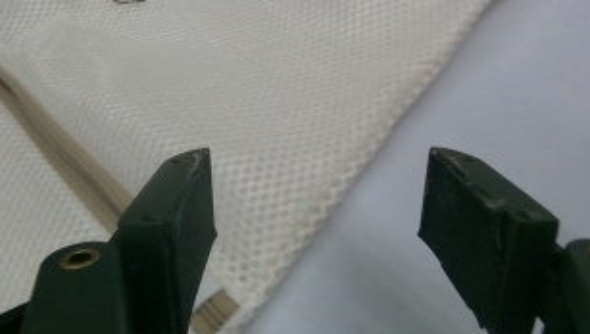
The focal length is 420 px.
<question>how about point (218, 14), is it farther than 40 centimeters from the camera</question>
<answer>no</answer>
<question>What's the distance from my viewpoint to point (544, 198), in cm?</question>
<answer>I'd estimate 14.4 centimeters.</answer>
<question>what is distance of point (0, 16) to the camera
Measure in cm.</question>
<answer>Depth: 24.6 centimeters.</answer>
<question>how far away is point (308, 118) from the camera in this shot
Measure in cm.</question>
<answer>Its depth is about 18.1 centimeters.</answer>
